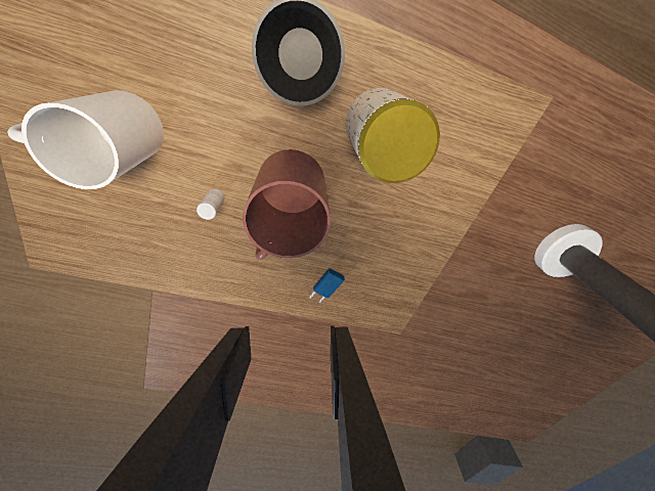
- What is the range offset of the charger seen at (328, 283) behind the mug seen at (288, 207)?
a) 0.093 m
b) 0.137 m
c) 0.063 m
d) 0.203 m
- c
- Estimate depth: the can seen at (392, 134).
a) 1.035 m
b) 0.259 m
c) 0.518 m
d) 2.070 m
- b
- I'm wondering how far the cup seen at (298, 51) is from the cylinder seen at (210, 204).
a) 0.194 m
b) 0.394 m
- a
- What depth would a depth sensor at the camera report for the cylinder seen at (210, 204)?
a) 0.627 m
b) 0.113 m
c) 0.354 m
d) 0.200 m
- c
